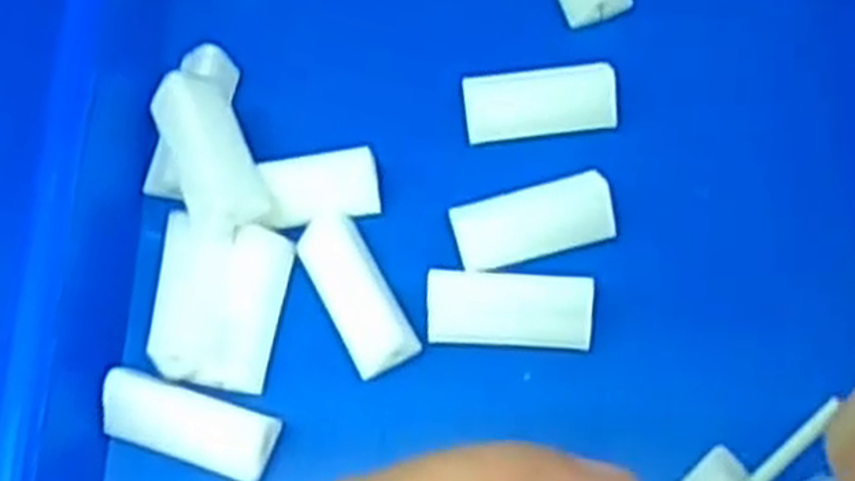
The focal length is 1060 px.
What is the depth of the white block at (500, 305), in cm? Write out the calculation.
Opposite edges: (426, 306), (593, 314)
Real size ~ 4.6 cm
Apparent size = sqrt((593 - 426)**2 + (314 - 306)**2) = 167 px
Depth = focal length * real size / apparent size = 1060 * 4.6 / 167 = 29.2 cm
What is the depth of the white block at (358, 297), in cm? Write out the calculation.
Opposite edges: (313, 219), (394, 367)
Real size ~ 4.8 cm
Apparent size = sqrt((394 - 313)**2 + (367 - 219)**2) = 169 px
Depth = focal length * real size / apparent size = 1060 * 4.8 / 169 = 30.1 cm
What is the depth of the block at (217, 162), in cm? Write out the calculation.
Opposite edges: (172, 71), (238, 226)
Real size ~ 4.8 cm
Apparent size = sqrt((238 - 172)**2 + (226 - 71)**2) = 168 px
Depth = focal length * real size / apparent size = 1060 * 4.8 / 168 = 30.3 cm
